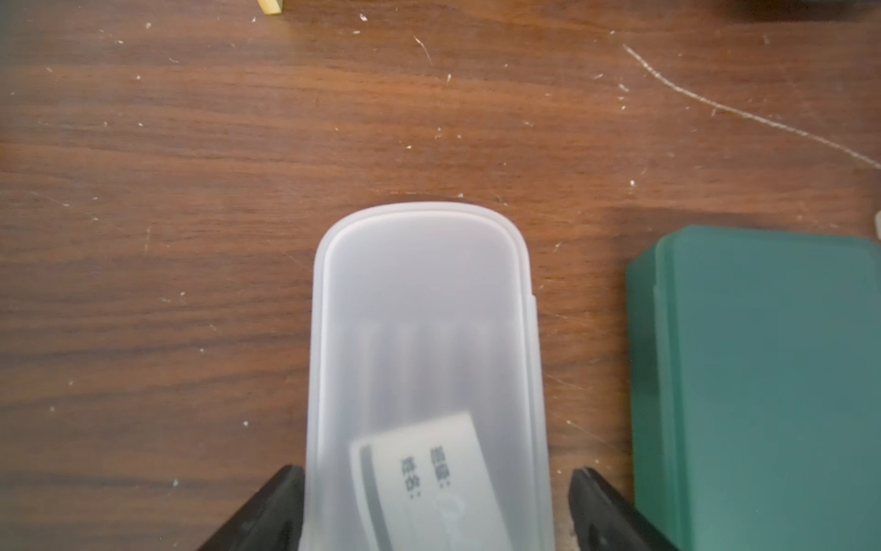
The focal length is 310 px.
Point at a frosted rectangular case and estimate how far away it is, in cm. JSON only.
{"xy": [426, 366], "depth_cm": 10.6}
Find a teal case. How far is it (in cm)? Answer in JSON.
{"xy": [754, 311], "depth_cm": 9.8}
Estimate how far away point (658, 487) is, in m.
0.098
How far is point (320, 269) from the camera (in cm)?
11.3
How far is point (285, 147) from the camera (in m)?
0.132
